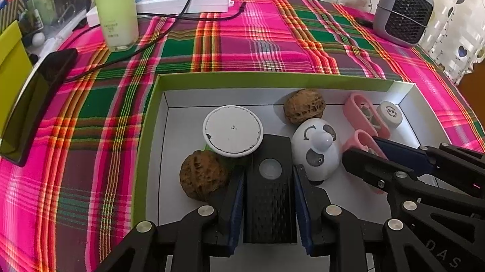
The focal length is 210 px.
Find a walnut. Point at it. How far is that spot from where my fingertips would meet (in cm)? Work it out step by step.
Where the fingertips would meet: pixel (267, 172), depth ~ 13.1 cm
Walnut: pixel (304, 105), depth ~ 14.3 cm
Ahead = object depth - fingertip depth = 14.3 - 13.1 = 1.2 cm
Right of the fingertips ~ 2.6 cm
Down from the fingertips ~ -4.4 cm
Distance = sqrt(ahead**2 + right**2 + down**2) = sqrt(1.2**2 + 2.6**2 + (-4.4)**2) = 5.2 cm
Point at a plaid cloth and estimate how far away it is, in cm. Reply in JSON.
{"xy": [101, 121], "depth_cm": 13.2}
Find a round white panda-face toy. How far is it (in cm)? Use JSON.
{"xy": [315, 144], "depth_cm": 12.7}
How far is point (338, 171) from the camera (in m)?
0.14
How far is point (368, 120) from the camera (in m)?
0.16
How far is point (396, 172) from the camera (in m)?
0.10
